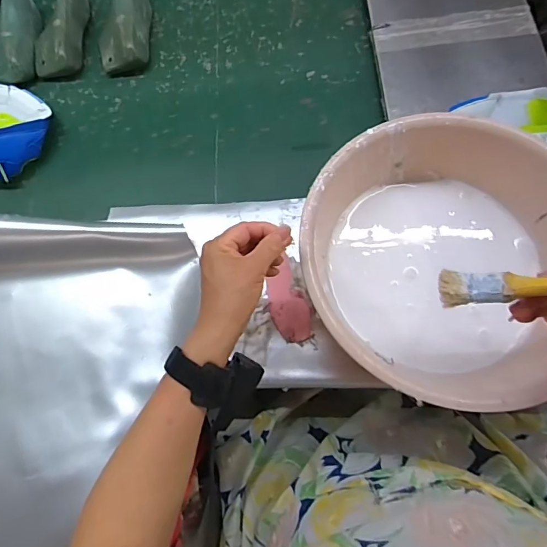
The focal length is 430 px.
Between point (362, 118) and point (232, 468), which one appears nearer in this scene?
point (232, 468)

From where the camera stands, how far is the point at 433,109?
25.64 inches

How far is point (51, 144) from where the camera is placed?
708mm

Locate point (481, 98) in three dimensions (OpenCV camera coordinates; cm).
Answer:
(29.8, -25.5, 61.6)

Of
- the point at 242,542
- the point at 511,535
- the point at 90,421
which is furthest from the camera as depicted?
the point at 90,421

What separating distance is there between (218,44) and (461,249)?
21.50 inches

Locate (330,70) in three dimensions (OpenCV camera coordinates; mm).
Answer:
(98, -353, 709)

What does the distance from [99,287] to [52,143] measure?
0.313m

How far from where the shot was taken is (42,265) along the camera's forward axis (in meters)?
0.607

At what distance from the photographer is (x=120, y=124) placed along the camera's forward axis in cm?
70.5

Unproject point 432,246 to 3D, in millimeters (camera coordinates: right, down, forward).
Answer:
(199, -38, 562)

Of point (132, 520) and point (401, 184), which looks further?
point (401, 184)

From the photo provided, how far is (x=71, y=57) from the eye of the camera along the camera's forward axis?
717 mm

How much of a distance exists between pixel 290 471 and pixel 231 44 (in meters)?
0.688

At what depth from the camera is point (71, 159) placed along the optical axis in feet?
2.293

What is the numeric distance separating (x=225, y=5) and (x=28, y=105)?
41.4 centimetres

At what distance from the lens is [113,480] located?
35.6 cm

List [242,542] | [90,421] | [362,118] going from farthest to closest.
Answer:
[362,118]
[90,421]
[242,542]

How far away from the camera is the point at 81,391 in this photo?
55.6 centimetres

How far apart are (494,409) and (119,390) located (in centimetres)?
41.6

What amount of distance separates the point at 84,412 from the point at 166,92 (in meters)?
0.525

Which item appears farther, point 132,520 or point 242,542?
point 242,542

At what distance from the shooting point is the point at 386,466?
509mm
